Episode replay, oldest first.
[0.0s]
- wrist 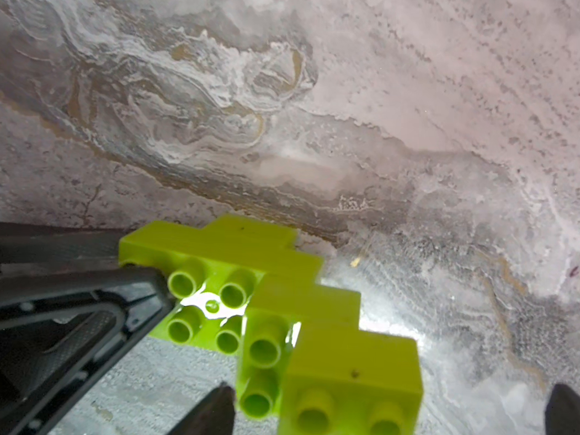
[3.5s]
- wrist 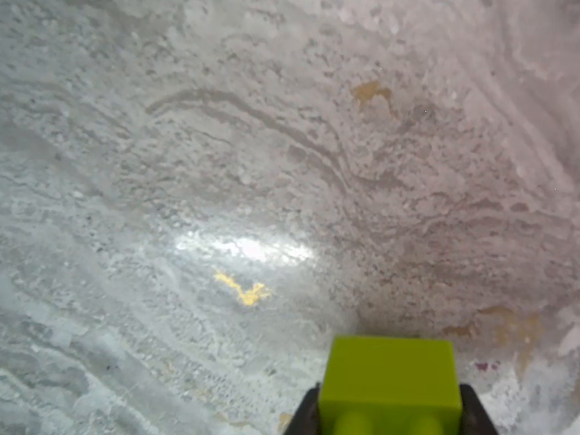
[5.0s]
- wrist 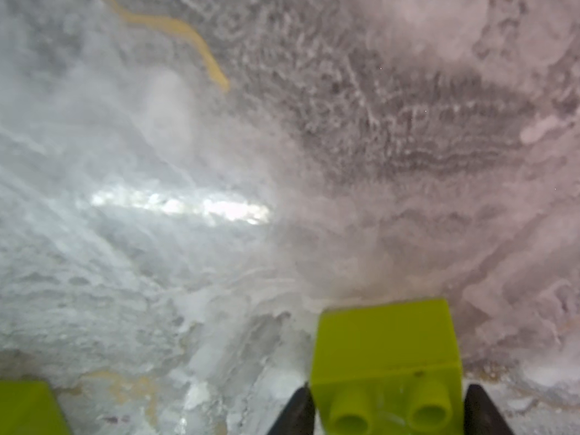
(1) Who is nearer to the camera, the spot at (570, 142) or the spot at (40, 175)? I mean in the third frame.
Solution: The spot at (570, 142) is closer.
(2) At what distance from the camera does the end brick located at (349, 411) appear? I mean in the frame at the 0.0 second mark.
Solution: 3.3 inches from the camera.
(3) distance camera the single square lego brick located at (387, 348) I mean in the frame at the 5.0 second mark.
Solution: Depth: 3.3 inches.
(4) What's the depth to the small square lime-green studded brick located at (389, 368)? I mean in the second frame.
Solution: Maybe 3.5 inches.
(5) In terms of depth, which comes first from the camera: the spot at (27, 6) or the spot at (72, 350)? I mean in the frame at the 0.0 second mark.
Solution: That's the spot at (72, 350).
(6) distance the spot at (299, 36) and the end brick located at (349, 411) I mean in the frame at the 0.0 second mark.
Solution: roughly 4.6 inches
